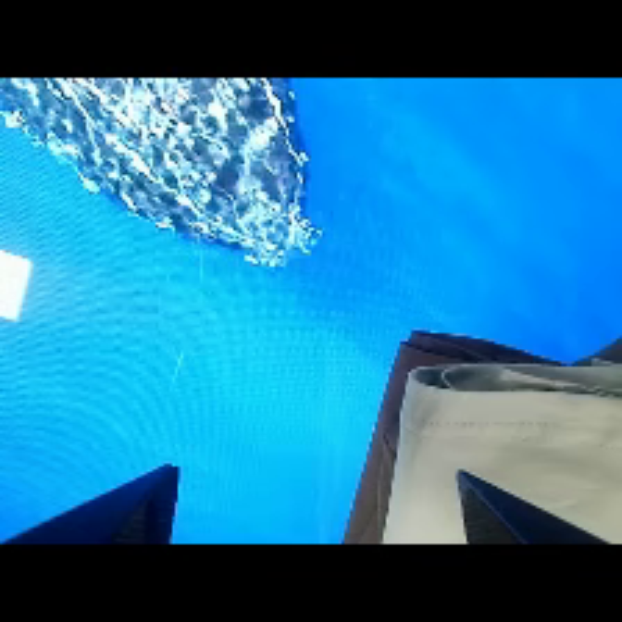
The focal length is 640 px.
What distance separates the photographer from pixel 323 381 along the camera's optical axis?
1.249ft

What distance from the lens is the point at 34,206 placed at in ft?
1.09

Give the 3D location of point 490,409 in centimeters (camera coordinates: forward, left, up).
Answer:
(27.6, -9.5, -2.7)

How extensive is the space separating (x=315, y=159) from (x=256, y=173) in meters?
0.03

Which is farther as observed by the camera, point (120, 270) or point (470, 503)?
point (120, 270)

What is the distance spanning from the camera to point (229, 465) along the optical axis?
0.38 meters

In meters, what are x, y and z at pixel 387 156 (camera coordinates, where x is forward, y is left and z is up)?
(0.354, -0.065, 0.105)

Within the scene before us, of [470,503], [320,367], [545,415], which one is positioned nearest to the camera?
[470,503]

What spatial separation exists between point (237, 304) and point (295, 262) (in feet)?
0.13

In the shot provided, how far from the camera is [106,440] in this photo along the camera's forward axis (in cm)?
36.7

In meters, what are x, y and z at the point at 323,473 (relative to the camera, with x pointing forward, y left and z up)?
(0.394, -0.033, -0.079)

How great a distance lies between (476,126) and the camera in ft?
1.18

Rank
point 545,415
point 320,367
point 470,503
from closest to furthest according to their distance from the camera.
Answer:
1. point 470,503
2. point 545,415
3. point 320,367

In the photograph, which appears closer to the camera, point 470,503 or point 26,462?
point 470,503

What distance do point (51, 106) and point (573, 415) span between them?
0.934 ft

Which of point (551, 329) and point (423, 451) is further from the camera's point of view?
point (551, 329)

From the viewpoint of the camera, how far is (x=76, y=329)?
350 mm

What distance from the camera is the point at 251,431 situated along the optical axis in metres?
0.38

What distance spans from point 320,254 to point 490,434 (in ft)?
0.46

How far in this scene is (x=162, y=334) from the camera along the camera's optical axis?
35.8 centimetres

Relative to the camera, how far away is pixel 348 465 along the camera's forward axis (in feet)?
1.30

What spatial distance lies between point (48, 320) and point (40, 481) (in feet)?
0.31

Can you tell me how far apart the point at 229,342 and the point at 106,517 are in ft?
0.80
